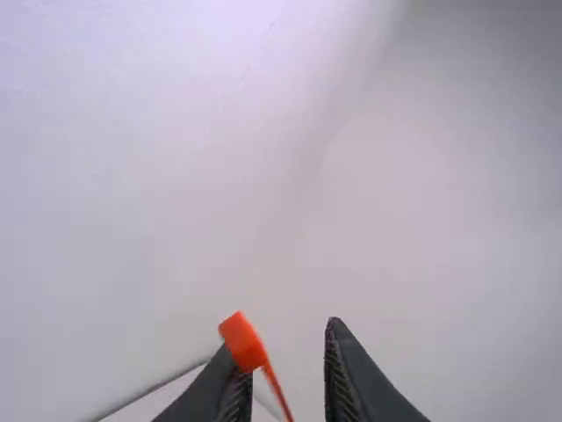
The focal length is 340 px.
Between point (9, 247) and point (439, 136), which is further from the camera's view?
point (439, 136)

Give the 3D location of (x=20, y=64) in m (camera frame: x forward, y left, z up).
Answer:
(0.285, 0.225, 0.126)

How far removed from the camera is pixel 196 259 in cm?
68.5

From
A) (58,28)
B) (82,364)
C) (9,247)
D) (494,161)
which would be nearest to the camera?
(58,28)

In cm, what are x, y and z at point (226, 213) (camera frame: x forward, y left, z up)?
(68.6, 12.3, 0.2)

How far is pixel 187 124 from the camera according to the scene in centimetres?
48.1

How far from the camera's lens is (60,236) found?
404mm

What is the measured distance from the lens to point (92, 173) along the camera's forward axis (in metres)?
0.397

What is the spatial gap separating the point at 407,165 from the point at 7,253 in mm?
800

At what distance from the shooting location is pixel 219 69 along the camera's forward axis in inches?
18.76

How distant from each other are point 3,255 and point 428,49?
95.2cm

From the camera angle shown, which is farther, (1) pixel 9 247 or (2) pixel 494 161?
(2) pixel 494 161

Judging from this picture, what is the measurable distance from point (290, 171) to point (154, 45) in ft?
1.571

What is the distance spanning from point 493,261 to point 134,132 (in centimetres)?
77.6

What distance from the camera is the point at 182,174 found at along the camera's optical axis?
524 mm

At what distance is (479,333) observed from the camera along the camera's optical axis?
2.547ft

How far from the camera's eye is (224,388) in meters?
0.061
